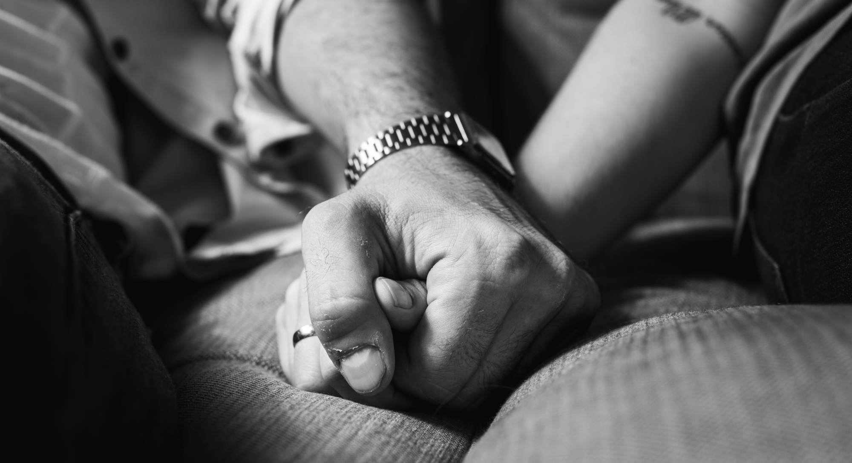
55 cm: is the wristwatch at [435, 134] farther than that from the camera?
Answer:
No
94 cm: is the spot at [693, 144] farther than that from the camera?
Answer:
No
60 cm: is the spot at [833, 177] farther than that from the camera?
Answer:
No
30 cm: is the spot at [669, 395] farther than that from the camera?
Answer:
No
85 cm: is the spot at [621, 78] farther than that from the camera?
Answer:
No
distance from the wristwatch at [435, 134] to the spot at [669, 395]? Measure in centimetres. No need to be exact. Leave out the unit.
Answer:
16
